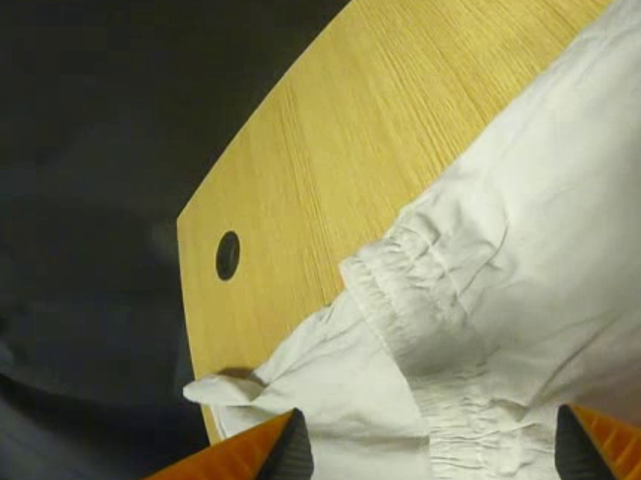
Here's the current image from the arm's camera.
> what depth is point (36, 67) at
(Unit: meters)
I'd estimate 0.324 m.
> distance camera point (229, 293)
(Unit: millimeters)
Roughly 474 mm from the viewpoint.
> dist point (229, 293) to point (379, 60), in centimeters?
~28.8 cm
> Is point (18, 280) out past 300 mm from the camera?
yes
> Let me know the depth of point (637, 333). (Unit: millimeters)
I'd estimate 136 mm.
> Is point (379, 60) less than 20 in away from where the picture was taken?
yes
